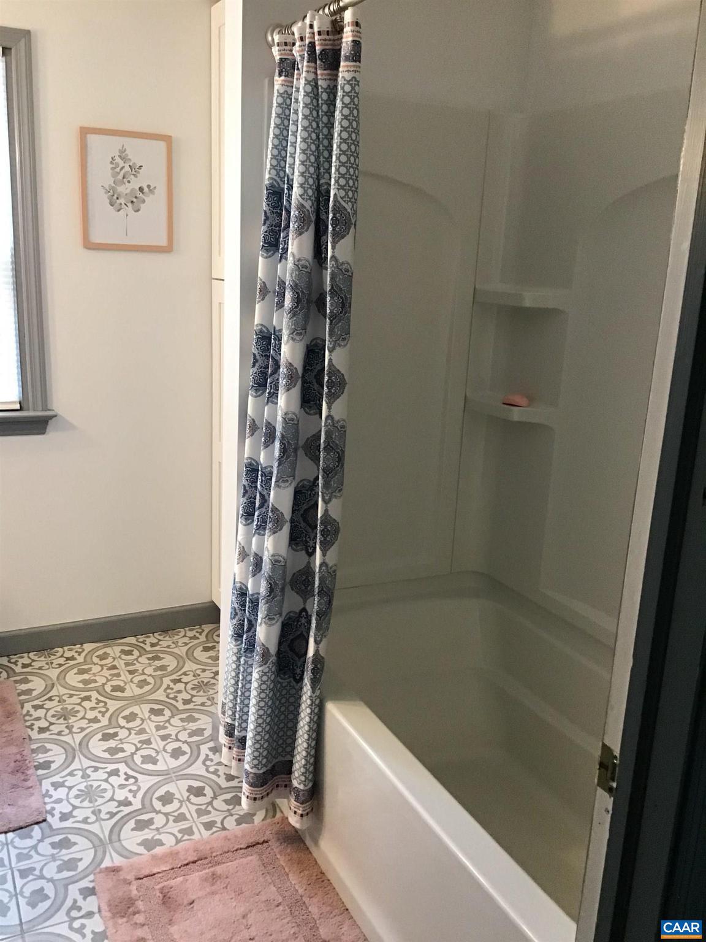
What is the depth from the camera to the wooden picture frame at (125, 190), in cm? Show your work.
Edges: (124, 130), (124, 251)
True size parallel to the image plane ≈ 40.4 cm
Size in the image = 251 - 130 = 121 px
Focal length ≈ 840 px
Distance from the camera = focal length × true size / size in the image = 840 × 40.4 / 121 = 280.5 cm
